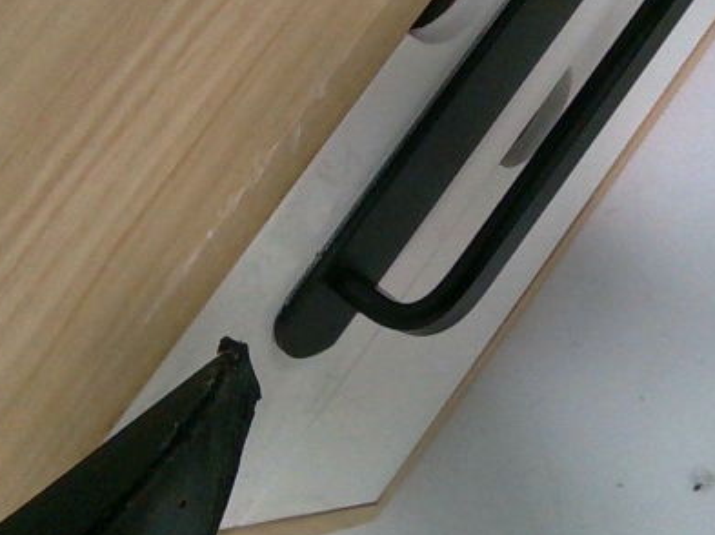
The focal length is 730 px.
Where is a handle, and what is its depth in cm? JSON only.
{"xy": [341, 290], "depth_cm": 18.4}
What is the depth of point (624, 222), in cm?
34.1
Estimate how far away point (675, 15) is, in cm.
18.9
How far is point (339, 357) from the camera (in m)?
0.215
